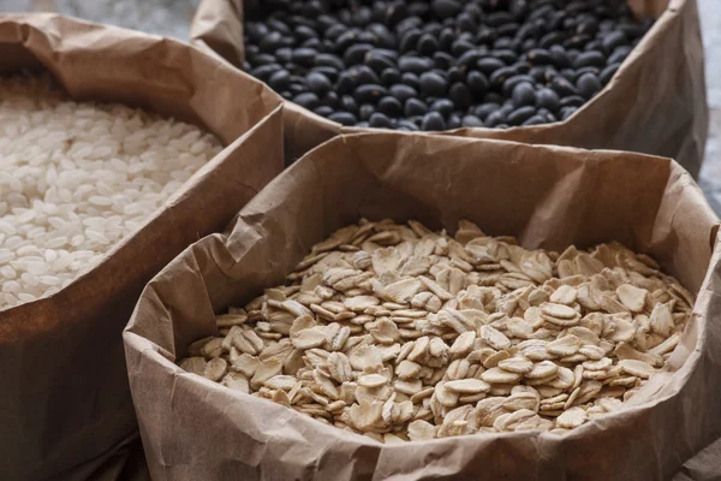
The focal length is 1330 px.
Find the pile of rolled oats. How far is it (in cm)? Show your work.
Location: (451, 332)
Opposite edges: (191, 346), (689, 318)
Size in the image = √((689 − 191)² + (346 − 318)²) = 499 px
Actual size ≈ 12.5 cm
Distance from the camera = focal length × actual size ÷ size in the image = 1330 × 12.5 ÷ 499 = 33.3 cm
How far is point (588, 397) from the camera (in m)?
0.313
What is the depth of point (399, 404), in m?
0.312
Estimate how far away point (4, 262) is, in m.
0.350
